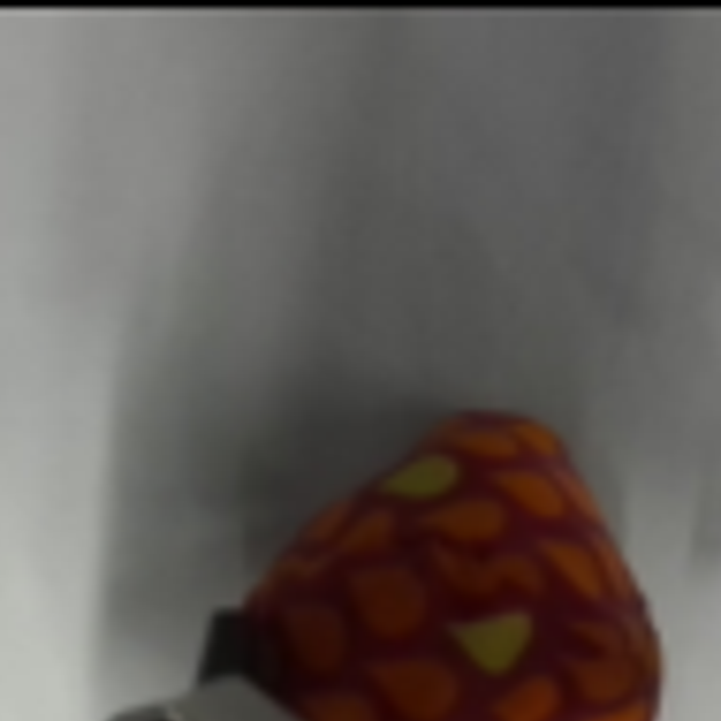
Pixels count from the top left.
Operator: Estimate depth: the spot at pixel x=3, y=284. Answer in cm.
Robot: About 15.9 centimeters from the camera.
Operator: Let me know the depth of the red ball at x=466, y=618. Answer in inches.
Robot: Its depth is about 4.9 inches.
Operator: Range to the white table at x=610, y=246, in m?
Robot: I'd say 0.170 meters.
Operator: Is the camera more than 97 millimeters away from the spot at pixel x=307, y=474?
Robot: yes
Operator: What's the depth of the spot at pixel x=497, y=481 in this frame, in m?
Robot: The depth is 0.138 meters.
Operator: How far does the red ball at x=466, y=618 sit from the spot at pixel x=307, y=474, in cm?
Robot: Roughly 5.4 centimeters.
